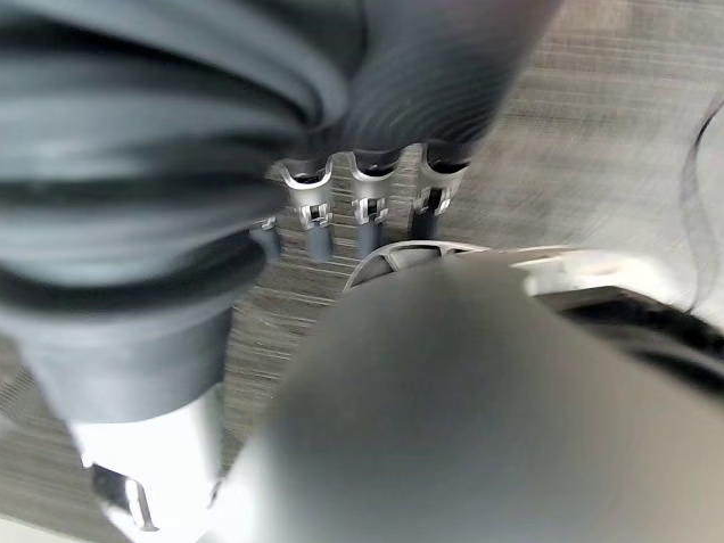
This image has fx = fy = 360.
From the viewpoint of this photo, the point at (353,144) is 7.6 cm away.
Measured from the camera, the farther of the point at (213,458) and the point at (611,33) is the point at (611,33).
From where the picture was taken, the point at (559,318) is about 11.1 cm away.
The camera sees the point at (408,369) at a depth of 7.4 cm.
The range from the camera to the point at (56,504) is 74.3 cm.
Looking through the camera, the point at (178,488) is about 7.0 cm away.
